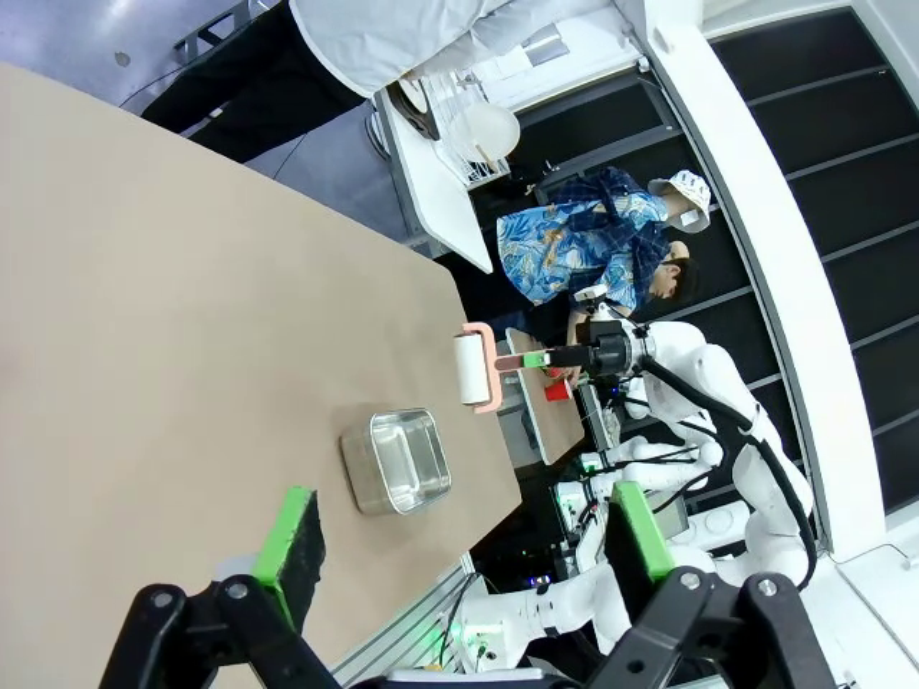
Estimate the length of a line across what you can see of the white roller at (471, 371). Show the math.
True size: about 10.3 cm
Edges: (466, 334), (477, 404)
Size in pixels = sqrt((477 - 466)^2 + (404 - 334)^2) = 71 px
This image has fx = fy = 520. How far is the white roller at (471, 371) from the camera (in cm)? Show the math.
Distance = focal length * true size / size in pixels = 520 * 10.3 / 71 = 75.4 cm
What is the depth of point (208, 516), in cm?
39.8
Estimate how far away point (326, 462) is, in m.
0.58
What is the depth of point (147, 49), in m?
1.55
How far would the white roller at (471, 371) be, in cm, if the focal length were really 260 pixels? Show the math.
Distance = focal length * true size / size in pixels = 260 * 10.3 / 71 = 37.7 cm
